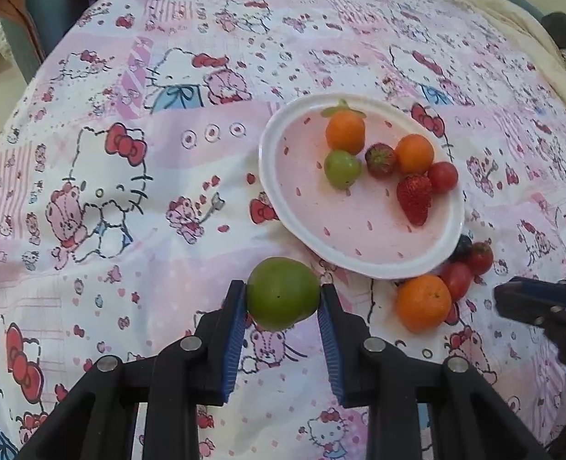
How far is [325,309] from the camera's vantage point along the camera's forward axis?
10.1 cm

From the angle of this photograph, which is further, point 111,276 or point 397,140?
point 397,140

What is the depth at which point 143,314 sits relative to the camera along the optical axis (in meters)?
0.164

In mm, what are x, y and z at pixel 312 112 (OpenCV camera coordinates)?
(30, -116, 262)

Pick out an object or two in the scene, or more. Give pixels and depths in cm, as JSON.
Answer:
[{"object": "green round fruit", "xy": [283, 292], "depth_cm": 10.5}, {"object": "patterned cloth", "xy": [95, 199], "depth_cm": 19.1}]

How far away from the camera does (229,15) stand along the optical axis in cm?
34.1

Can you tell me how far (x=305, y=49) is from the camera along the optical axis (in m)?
0.324

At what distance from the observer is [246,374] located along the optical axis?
6.52 inches

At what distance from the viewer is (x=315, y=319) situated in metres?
0.191

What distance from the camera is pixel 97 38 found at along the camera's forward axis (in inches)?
9.44

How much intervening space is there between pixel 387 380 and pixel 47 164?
0.291m

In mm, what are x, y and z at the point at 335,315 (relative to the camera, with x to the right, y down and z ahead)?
(19, 30, 96)

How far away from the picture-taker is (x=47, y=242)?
6.94 inches

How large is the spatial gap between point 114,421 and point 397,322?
0.200 m

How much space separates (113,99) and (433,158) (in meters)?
0.318

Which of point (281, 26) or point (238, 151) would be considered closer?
point (238, 151)

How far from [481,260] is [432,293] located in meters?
0.072

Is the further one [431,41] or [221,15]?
[431,41]
